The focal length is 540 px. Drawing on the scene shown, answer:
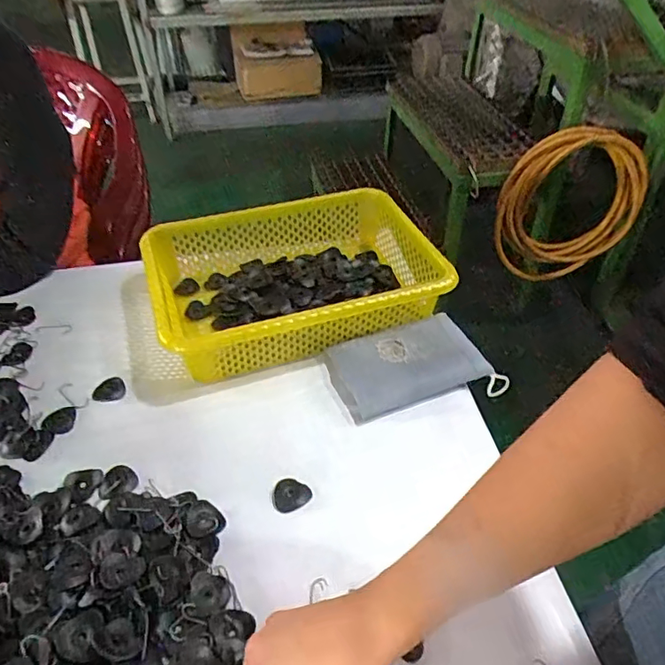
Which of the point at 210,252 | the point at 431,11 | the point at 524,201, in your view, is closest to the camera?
the point at 210,252

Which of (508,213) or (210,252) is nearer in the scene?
(210,252)

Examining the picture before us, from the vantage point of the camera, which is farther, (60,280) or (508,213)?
(508,213)

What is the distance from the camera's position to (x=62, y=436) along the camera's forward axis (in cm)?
57.6

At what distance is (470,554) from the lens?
0.953 feet

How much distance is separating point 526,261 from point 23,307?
3.845ft

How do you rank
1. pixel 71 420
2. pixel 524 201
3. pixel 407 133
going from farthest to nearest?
pixel 407 133, pixel 524 201, pixel 71 420

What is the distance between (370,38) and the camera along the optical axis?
7.210ft

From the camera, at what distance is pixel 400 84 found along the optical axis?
2.039 meters

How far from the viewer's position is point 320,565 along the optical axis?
0.480 meters

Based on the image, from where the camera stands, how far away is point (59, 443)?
0.569 m

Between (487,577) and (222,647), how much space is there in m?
0.240

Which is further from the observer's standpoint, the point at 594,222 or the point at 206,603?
the point at 594,222

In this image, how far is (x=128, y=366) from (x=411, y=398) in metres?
0.339

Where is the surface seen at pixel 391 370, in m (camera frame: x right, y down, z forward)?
(0.067, 0.043, 0.611)

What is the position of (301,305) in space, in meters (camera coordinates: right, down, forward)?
(-0.042, -0.036, 0.721)

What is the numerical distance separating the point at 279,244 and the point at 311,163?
1.220m

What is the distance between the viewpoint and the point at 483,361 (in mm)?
626

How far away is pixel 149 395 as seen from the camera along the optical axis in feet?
2.028

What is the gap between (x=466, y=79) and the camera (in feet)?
5.985

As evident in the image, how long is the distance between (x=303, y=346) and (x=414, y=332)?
0.136 metres

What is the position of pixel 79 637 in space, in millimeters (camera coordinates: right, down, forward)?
(-193, 232, 411)

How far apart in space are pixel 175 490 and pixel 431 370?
11.96 inches
